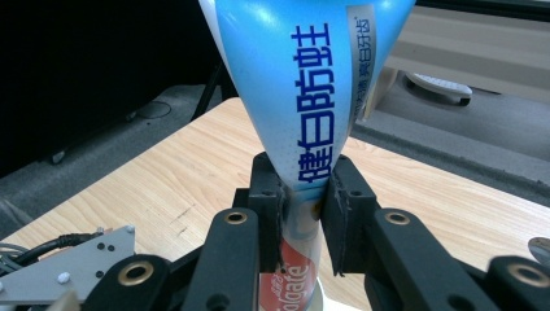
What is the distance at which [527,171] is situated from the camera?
1.253 meters

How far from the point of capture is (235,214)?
0.239 feet

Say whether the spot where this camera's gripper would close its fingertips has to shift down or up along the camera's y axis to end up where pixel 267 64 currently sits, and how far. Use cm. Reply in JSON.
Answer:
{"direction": "up", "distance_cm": 2.8}

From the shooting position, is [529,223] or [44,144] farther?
[44,144]

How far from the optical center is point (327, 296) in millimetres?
289

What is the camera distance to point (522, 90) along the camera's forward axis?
114.3 cm

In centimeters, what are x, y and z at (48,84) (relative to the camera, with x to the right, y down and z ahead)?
(-87.7, -27.4, 108.6)

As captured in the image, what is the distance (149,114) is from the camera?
1.625 metres

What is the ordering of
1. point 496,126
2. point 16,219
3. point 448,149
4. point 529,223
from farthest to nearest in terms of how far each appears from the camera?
1. point 496,126
2. point 448,149
3. point 16,219
4. point 529,223

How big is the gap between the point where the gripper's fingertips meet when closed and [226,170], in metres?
0.327

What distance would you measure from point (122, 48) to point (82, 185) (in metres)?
0.633

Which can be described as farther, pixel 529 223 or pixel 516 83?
pixel 516 83

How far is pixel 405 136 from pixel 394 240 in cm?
153.1

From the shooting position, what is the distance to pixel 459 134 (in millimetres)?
1459

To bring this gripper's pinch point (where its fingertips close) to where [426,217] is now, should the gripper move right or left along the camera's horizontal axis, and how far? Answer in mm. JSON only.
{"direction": "right", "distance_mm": 187}

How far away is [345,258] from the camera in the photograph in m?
0.080

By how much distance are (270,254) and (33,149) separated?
4.796 feet

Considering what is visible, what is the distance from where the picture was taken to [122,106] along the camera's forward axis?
1408 mm

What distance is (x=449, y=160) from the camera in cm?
131.6

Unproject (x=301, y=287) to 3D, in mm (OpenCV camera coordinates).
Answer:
(11, 55, 117)

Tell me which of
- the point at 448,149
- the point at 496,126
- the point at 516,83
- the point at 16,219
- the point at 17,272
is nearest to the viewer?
the point at 17,272

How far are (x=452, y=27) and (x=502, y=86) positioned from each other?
0.327 m

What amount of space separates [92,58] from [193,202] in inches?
44.68

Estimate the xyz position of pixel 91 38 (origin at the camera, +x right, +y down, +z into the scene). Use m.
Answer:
(-0.744, -0.477, 1.137)

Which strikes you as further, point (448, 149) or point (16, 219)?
point (448, 149)

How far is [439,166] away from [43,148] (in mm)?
1733

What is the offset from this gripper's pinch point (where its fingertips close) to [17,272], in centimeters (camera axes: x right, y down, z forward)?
(-14.8, 5.7, 3.9)
